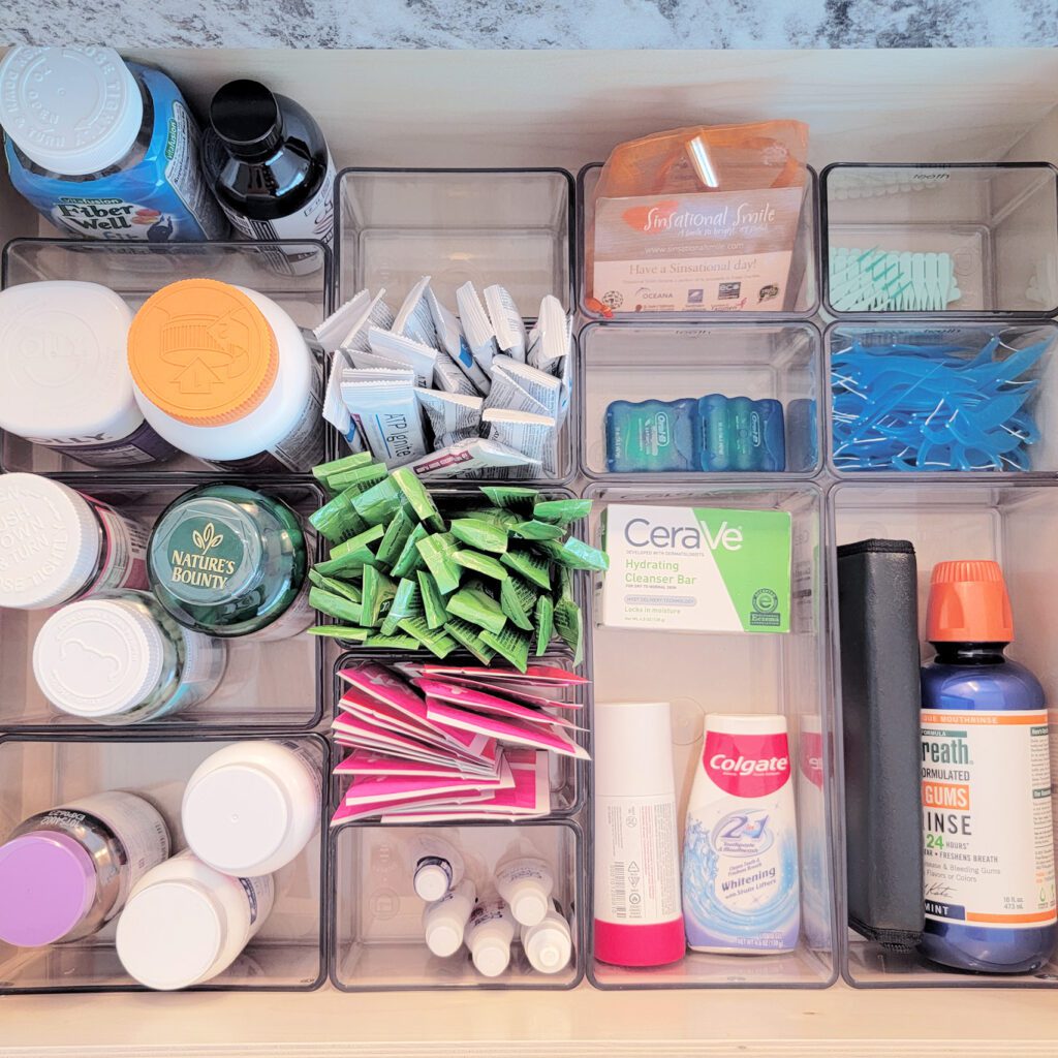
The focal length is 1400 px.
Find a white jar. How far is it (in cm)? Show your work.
Pixel: (227, 377)
Edges: (147, 301), (318, 461)
Size in the image = sqrt((318 - 147)**2 + (461 - 301)**2) = 234 px
True size ~ 10.9 cm
Depth = focal length * true size / size in the image = 1400 * 10.9 / 234 = 65.2 cm
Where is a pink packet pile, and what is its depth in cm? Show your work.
Pixel: (450, 743)
Edges: (339, 743), (582, 730)
Size in the image = sqrt((582 - 339)**2 + (743 - 730)**2) = 243 px
True size ~ 11.9 cm
Depth = focal length * true size / size in the image = 1400 * 11.9 / 243 = 68.6 cm
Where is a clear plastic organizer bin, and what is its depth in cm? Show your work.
Pixel: (738, 690)
Edges: (720, 487), (758, 986)
Size in the image = sqrt((758 - 720)**2 + (986 - 487)**2) = 500 px
True size ~ 27.4 cm
Depth = focal length * true size / size in the image = 1400 * 27.4 / 500 = 76.7 cm
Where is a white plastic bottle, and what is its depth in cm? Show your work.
Pixel: (743, 840)
Edges: (741, 953), (745, 713)
Size in the image = sqrt((745 - 741)**2 + (953 - 713)**2) = 240 px
True size ~ 12.7 cm
Depth = focal length * true size / size in the image = 1400 * 12.7 / 240 = 74.1 cm
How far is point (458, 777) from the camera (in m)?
0.682
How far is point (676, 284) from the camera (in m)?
0.753
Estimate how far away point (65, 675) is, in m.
0.678
